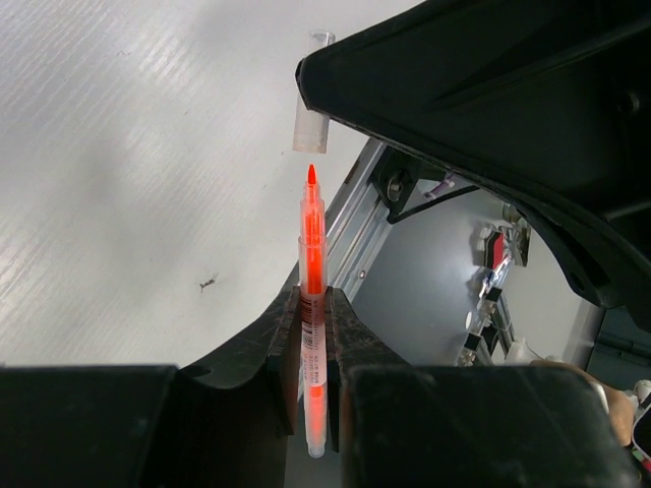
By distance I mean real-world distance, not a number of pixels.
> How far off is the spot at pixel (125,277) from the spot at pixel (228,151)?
approx. 106 millimetres
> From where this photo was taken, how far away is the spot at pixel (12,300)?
approx. 198 millimetres
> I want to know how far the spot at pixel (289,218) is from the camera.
approx. 337 millimetres
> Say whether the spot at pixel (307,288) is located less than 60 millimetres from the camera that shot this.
no
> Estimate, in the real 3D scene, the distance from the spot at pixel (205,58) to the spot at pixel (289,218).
approx. 137 millimetres
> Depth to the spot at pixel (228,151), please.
approx. 275 millimetres
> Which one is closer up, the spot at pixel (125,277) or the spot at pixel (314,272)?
the spot at pixel (314,272)
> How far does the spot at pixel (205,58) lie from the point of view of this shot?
approx. 245 millimetres
